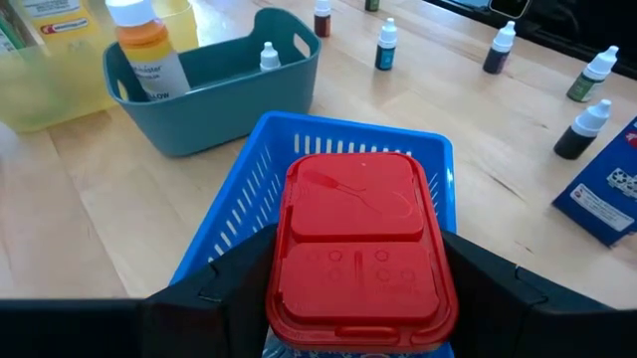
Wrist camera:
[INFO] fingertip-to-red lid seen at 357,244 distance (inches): 1
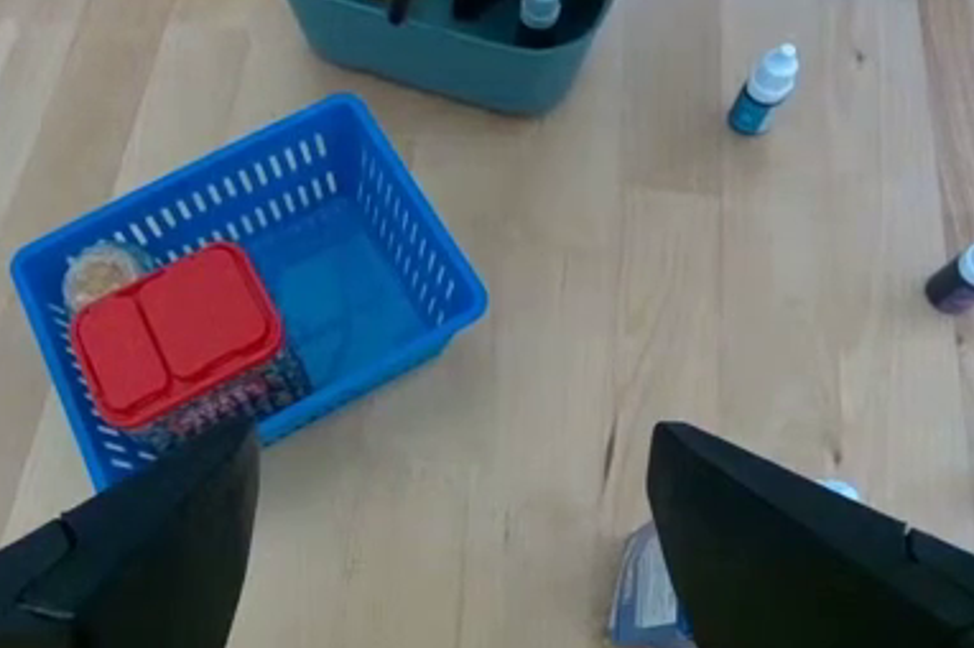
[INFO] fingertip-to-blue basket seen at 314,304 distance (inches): 10
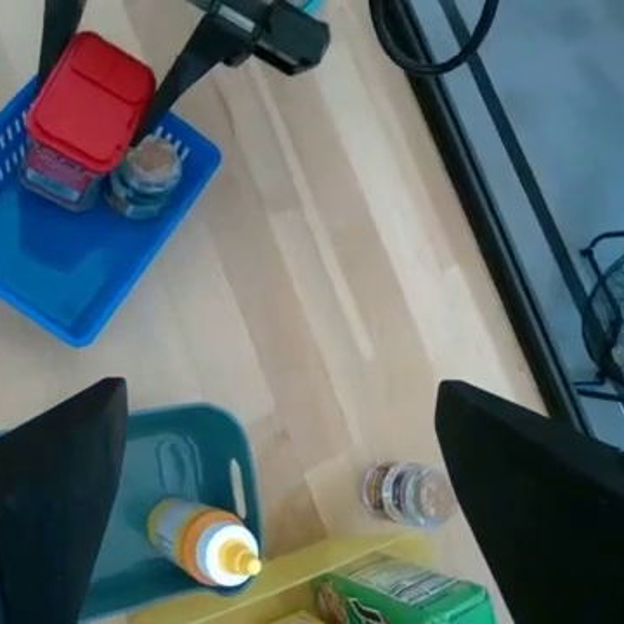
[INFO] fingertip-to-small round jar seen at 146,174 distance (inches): 10
